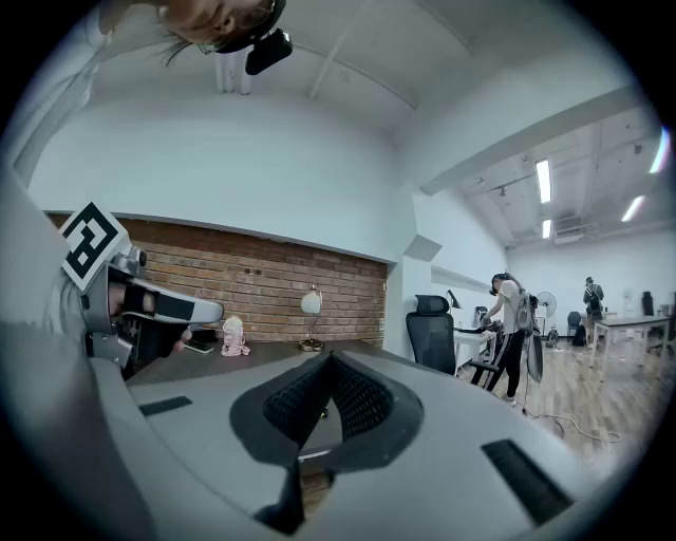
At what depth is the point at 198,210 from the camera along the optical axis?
2.302 ft

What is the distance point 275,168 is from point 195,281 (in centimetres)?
88.6

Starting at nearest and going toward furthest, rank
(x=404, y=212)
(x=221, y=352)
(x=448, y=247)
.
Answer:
1. (x=221, y=352)
2. (x=404, y=212)
3. (x=448, y=247)

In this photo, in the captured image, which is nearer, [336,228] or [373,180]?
[336,228]

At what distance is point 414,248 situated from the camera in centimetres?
127.6

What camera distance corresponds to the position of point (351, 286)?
1.252 meters

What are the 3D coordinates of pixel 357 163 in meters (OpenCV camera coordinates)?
(0.199, -0.995, 1.264)

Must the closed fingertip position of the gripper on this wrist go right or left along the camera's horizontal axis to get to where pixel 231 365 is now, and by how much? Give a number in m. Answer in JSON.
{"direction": "left", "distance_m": 0.424}

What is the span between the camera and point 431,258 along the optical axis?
4.657ft

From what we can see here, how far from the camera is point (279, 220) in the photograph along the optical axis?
0.916m

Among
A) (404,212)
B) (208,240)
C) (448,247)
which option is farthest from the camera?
(448,247)

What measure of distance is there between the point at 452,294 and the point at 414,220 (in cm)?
135.3

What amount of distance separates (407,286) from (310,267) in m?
0.810

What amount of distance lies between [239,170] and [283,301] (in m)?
0.901

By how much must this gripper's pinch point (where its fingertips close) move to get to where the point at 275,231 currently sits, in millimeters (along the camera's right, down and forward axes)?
(-352, -300, 793)

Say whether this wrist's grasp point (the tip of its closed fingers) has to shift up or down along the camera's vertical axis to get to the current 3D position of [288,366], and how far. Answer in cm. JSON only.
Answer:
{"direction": "down", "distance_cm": 36.2}

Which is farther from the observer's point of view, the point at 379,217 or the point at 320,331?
the point at 379,217

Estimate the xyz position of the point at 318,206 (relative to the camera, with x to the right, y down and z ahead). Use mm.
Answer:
(-117, -460, 1043)

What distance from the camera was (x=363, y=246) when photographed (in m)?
1.181

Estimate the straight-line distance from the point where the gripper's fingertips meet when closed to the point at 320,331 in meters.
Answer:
1.062

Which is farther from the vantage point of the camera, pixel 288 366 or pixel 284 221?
pixel 284 221

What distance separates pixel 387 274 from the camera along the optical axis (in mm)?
1421

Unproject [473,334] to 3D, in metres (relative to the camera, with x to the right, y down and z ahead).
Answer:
(1.512, 0.668, 1.358)

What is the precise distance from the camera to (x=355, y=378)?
0.267 ft

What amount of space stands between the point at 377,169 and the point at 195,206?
1.525 meters

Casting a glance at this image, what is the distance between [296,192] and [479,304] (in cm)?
365.0

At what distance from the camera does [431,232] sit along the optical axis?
125.9 cm
